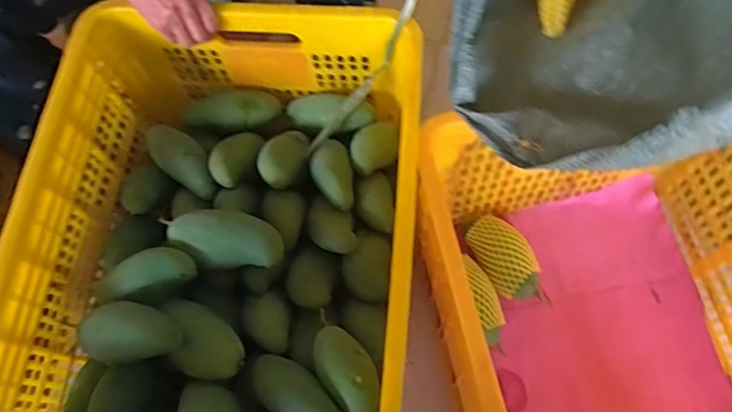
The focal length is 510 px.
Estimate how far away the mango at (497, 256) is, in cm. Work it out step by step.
Endpoints: (479, 217), (534, 295)
True size: about 14.5 cm
Size in the image = sqrt((534 - 479)^2 + (295 - 217)^2) = 95 px
Distance from the camera = focal length * true size / size in the image = 510 * 14.5 / 95 = 77.8 cm
